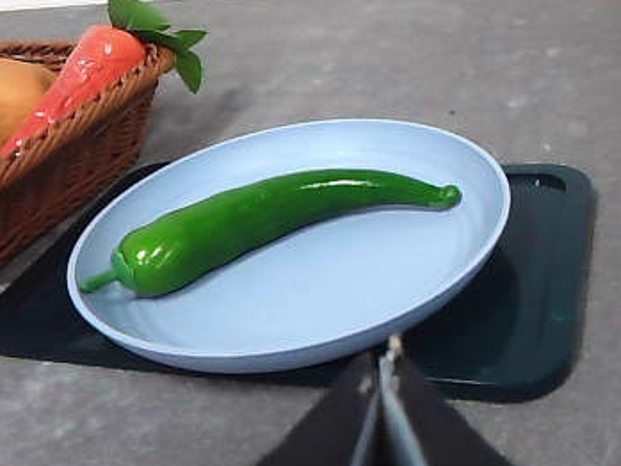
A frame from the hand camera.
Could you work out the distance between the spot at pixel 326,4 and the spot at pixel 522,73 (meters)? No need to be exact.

0.25 metres

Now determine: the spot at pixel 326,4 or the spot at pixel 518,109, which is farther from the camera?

The spot at pixel 326,4

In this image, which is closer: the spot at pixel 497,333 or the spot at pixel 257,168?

The spot at pixel 497,333

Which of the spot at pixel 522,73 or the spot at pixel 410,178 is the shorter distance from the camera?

The spot at pixel 410,178

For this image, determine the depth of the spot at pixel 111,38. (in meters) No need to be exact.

0.47 metres

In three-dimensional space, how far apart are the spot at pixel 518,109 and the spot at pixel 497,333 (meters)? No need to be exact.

0.21 metres

